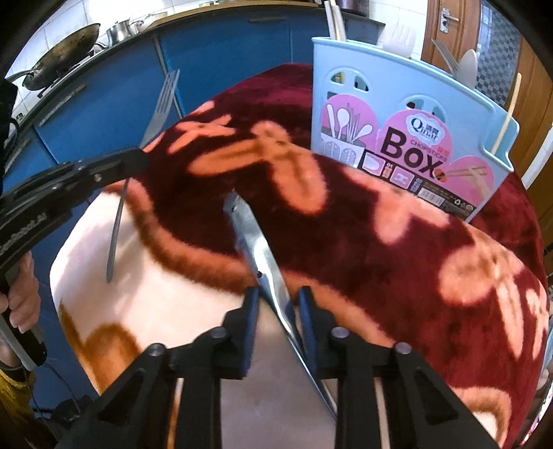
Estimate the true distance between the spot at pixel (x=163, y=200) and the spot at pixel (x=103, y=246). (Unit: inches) 3.1 in
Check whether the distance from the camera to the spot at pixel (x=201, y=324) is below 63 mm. no
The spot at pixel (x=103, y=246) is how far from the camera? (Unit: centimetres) 15.3 cm
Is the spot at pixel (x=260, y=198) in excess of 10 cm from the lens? yes
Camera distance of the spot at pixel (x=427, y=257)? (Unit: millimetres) 126 mm
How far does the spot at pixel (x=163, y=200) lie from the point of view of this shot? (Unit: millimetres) 171 mm
